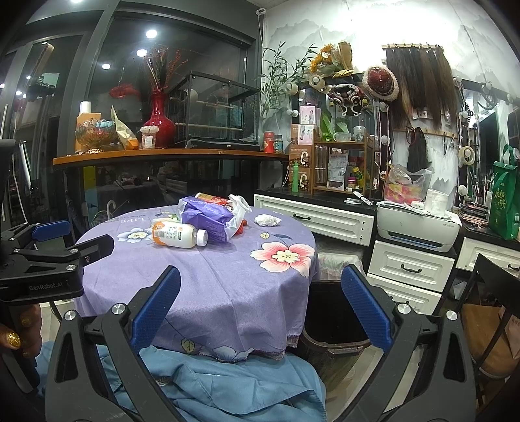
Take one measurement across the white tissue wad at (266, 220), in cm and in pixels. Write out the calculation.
Real span ≈ 9.0 cm
Edge pixels: (254, 220), (280, 220)
Span in pixels = 280 - 254 = 26 px
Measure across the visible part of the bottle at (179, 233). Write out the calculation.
Real span ≈ 5.8 cm
Edge pixels: (178, 247), (181, 223)
Span in pixels = sqrt((181 - 178)^2 + (247 - 223)^2) = 24 px
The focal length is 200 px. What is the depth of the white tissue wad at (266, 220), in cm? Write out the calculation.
Depth = focal length * real span / span in pixels = 200 * 9.0 / 26 = 69.2 cm
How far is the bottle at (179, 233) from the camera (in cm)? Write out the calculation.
Depth = focal length * real span / span in pixels = 200 * 5.8 / 24 = 48.3 cm
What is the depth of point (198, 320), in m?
0.26
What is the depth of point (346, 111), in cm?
110.6
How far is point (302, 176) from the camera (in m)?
1.36
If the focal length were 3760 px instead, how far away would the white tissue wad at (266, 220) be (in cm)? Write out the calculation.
Depth = focal length * real span / span in pixels = 3760 * 9.0 / 26 = 1301.5 cm
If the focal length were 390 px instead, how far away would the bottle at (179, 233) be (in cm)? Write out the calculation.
Depth = focal length * real span / span in pixels = 390 * 5.8 / 24 = 94.2 cm
